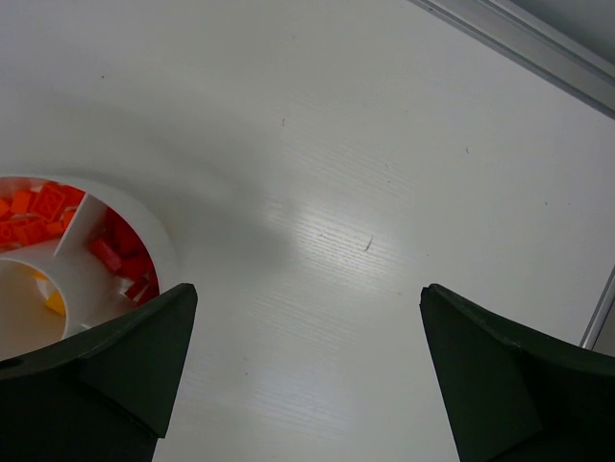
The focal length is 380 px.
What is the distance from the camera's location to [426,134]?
13.59 inches

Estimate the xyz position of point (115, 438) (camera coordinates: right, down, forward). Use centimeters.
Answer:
(-4.7, 4.7, 8.8)

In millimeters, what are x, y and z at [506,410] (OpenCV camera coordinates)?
(44, 39, 85)

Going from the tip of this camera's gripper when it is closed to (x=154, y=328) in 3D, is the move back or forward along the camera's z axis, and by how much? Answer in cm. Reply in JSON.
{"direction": "back", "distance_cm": 3.9}

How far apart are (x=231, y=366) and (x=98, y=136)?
0.22m

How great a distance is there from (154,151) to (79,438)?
0.27 m

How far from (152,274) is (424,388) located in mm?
280

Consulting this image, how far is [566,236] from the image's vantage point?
386 millimetres

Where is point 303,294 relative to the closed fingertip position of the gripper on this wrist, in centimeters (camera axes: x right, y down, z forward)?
(-0.7, 3.1, 19.4)

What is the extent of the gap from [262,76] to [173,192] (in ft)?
0.40

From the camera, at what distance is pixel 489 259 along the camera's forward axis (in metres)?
0.37

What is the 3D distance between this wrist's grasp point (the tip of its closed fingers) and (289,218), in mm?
188

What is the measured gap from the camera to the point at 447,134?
1.145 feet

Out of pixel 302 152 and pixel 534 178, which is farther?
pixel 534 178

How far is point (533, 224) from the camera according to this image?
0.38 m

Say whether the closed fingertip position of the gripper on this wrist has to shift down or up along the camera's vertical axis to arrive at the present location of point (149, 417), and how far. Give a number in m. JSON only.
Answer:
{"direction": "down", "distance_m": 0.030}

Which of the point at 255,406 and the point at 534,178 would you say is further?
the point at 534,178

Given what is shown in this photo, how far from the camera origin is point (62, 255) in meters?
0.22

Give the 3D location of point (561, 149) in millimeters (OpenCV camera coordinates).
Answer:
(246, -86, 372)

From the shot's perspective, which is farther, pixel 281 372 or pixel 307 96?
pixel 281 372

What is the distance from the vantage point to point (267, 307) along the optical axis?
33.8 centimetres

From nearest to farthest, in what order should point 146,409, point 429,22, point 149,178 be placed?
point 146,409
point 149,178
point 429,22

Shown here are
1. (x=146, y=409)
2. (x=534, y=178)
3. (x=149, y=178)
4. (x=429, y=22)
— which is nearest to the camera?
(x=146, y=409)

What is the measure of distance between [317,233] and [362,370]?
0.460 ft

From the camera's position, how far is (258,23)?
0.31 m

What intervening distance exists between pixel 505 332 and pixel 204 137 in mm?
278

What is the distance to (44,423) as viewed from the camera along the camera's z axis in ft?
0.21
